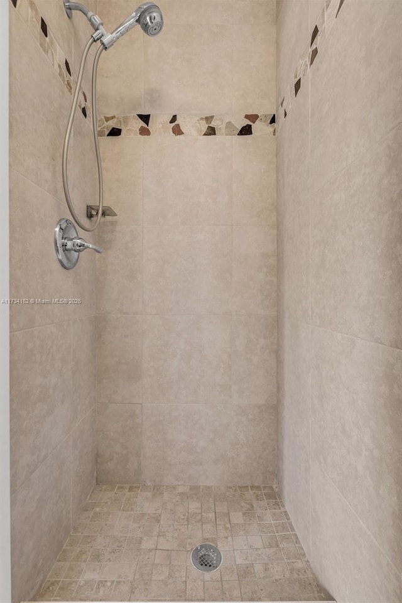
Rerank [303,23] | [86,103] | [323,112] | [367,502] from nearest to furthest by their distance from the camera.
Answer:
[367,502], [323,112], [303,23], [86,103]

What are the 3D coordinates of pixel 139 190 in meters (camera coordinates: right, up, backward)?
(-0.27, 0.49, -1.53)

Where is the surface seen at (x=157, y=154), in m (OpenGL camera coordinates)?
(-0.19, 0.65, -1.53)

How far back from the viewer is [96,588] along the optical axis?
3.20 feet

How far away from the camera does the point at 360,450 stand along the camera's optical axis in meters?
0.75

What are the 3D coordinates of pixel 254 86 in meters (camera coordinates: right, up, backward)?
(0.24, 0.95, -1.53)

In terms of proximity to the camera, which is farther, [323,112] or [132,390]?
[132,390]

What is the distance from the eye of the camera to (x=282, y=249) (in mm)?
1428

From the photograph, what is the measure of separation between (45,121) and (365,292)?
1.01m

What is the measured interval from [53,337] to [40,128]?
0.62 m

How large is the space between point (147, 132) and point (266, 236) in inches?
27.3

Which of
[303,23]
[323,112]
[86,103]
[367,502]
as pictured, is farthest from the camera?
[86,103]

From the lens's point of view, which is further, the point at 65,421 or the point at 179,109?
the point at 179,109

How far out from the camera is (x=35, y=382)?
3.18ft

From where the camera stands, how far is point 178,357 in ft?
5.06

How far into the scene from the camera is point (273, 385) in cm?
154

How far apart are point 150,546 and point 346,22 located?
1582 mm

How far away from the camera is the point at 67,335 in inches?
47.4

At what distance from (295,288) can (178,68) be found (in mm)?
1112

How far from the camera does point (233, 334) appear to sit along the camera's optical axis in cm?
154

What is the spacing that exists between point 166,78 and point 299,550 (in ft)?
6.24

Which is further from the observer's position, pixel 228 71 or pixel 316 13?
pixel 228 71

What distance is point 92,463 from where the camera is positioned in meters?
1.47
